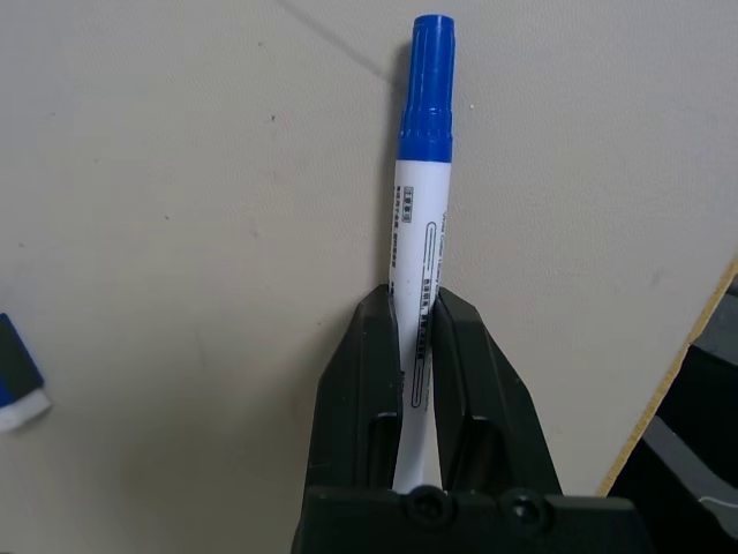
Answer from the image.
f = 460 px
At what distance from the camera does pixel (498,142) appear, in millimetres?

124 mm.

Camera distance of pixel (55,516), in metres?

0.144 m.

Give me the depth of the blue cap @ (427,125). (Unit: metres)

0.102 m.

